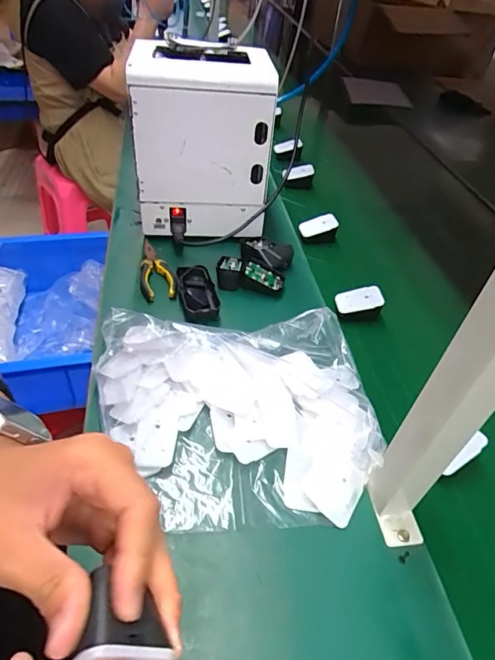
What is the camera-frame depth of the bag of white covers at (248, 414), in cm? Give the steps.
Opposite edges: (102, 427), (380, 427)
Actual size across the view ≈ 32.8 cm
Size in the image = 380 − 102 = 278 px
Focal length ≈ 440 px
Distance = focal length × actual size / size in the image = 440 × 32.8 / 278 = 51.9 cm
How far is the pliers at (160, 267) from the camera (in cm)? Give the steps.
Opposite edges: (146, 239), (150, 302)
Actual size across the view ≈ 10.4 cm
Size in the image = √((150 − 146)² + (302 − 239)²) = 63 px
Distance = focal length × actual size / size in the image = 440 × 10.4 / 63 = 72.6 cm
